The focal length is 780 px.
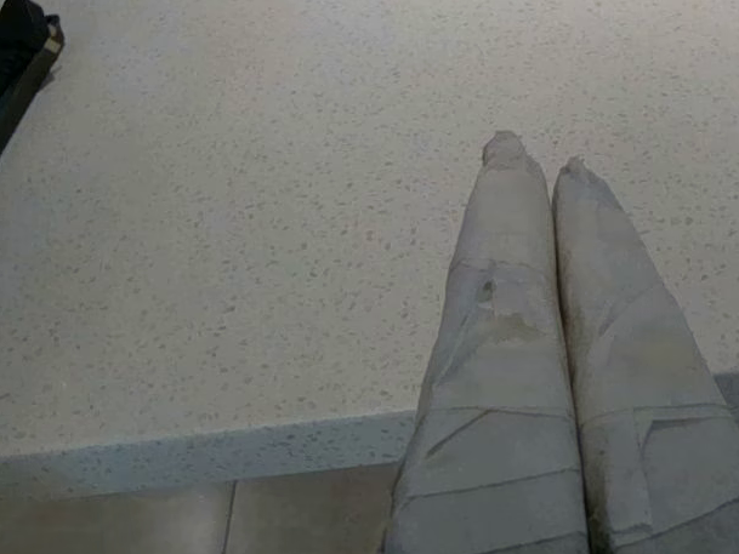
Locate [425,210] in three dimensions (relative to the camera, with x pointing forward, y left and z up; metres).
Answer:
(0.398, -0.030, 0.034)

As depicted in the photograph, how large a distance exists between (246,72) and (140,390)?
24.7cm

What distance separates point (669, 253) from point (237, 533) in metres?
0.958

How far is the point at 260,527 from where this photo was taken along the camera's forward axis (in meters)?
1.169

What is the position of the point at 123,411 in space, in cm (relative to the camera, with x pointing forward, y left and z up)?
(35.0, 10.2, -5.6)

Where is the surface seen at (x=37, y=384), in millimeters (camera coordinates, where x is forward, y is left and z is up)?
(370, 144, -47)

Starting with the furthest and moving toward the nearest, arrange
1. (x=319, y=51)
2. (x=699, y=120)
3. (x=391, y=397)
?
(x=319, y=51)
(x=699, y=120)
(x=391, y=397)

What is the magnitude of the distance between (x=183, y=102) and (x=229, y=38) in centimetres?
7.6

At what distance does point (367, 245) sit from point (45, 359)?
0.154 m

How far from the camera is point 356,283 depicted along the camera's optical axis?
0.373 m

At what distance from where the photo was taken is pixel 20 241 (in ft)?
1.447

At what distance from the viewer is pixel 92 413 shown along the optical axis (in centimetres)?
35.4

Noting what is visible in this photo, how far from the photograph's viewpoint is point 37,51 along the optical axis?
1.803 feet

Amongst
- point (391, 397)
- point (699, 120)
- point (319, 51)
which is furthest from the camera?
point (319, 51)

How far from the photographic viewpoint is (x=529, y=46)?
483mm

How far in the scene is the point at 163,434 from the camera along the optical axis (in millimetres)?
339

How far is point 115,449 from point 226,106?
23.6 cm

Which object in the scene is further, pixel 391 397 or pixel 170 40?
pixel 170 40

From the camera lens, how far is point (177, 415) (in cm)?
34.3

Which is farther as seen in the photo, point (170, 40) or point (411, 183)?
point (170, 40)

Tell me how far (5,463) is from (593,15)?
1.362 feet

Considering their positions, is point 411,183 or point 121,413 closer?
point 121,413

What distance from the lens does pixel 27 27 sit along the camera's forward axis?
1.819 feet
